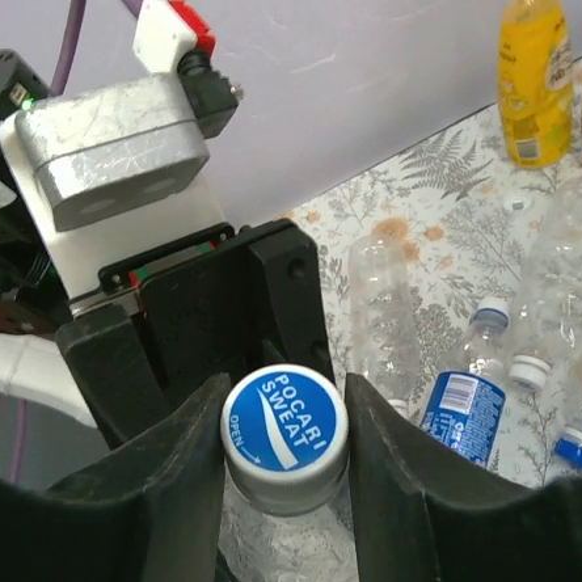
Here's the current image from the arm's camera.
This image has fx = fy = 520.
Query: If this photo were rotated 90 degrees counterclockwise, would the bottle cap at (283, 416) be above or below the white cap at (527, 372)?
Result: below
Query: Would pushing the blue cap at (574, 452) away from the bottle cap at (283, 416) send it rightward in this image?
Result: yes
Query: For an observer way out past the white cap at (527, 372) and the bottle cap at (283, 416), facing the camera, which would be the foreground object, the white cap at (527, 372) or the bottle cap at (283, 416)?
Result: the white cap
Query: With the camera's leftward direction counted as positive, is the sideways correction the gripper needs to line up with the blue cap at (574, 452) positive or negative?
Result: negative
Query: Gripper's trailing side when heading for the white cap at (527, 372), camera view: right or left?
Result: left
